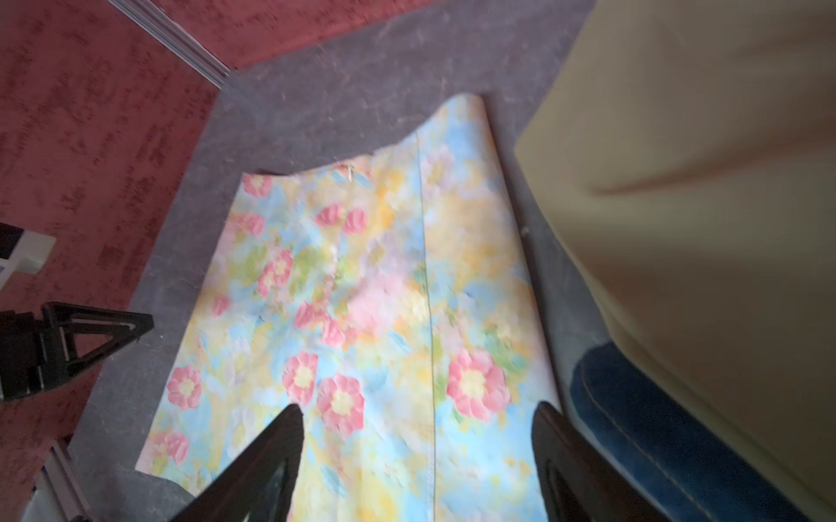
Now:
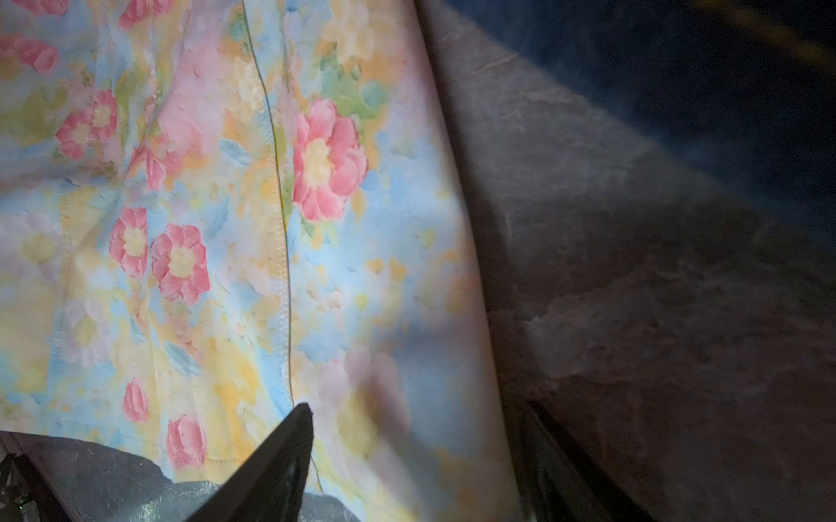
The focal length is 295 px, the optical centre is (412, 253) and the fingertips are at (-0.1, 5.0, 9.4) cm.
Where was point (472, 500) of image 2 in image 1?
out of view
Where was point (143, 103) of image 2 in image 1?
[323, 277]
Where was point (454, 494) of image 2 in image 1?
out of view
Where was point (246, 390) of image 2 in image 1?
[383, 517]
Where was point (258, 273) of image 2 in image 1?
[410, 433]
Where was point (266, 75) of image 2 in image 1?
[433, 305]
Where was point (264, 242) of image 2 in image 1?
[416, 411]
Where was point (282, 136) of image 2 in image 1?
[439, 346]
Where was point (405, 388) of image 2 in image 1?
out of view
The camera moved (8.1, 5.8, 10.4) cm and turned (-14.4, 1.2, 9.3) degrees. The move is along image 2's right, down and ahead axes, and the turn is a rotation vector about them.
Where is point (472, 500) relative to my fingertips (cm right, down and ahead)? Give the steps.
Same point in image 1: out of view, so can't triangulate
Estimated depth ≈ 8.8 cm
Right of the camera ≈ 1.8 cm
Down from the camera ≈ 6.9 cm
Offset = (right, down, depth) - fingertips = (1.8, 6.9, 8.8) - (-0.1, 5.0, 9.4) = (1.9, 1.9, -0.6) cm
Between the fingers? maybe
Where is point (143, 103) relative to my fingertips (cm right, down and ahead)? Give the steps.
Same point in image 1: (323, 277)
Lens distortion: small
Corrected for the turn = (323, 277) rotated by (14.4, -1.2, -9.3) degrees = (315, 217)
Parallax in x = 315 - 143 = 172 px
Pixels from centre = 315 - 412 = -97 px
Depth = (focal length · move right - pixels from centre · move ahead) / parallax = (295 · 8.1 - (-97) · 10.4) / 172 = (2389.5 - (-1008.8)) / 172 = 3398.3 / 172 = 19.8 cm
Right of the camera ≈ -18.2 cm
Down from the camera ≈ -9.5 cm
Offset = (right, down, depth) - fingertips = (-18.2, -9.5, 19.8) - (-0.1, 5.0, 9.4) = (-18.1, -14.5, 10.4) cm
Between the fingers? no
